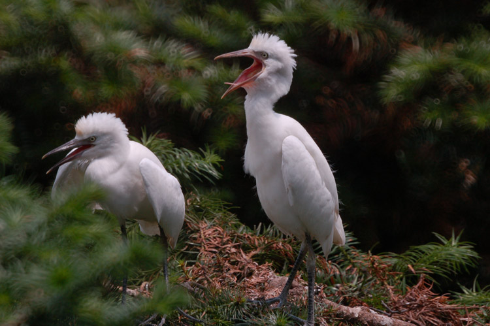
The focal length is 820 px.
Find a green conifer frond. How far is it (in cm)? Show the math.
Location: (435, 259)
Opposite edges: (387, 260), (477, 253)
Size in the image = √((477 - 387)² + (260 - 253)²) = 90 px
True size ≈ 11.0 cm
Depth = focal length × true size / size in the image = 820 × 11.0 / 90 = 100.2 cm
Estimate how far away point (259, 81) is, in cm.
85.2
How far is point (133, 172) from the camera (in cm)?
87.5
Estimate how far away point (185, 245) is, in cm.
100.7
